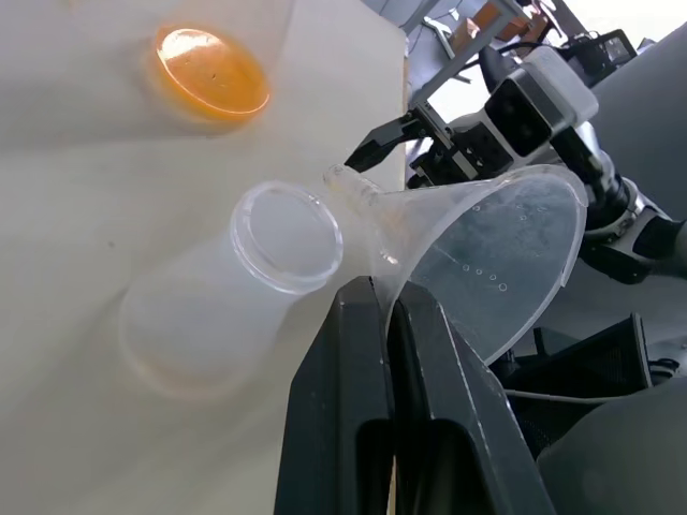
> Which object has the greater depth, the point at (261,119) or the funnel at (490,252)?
The point at (261,119)
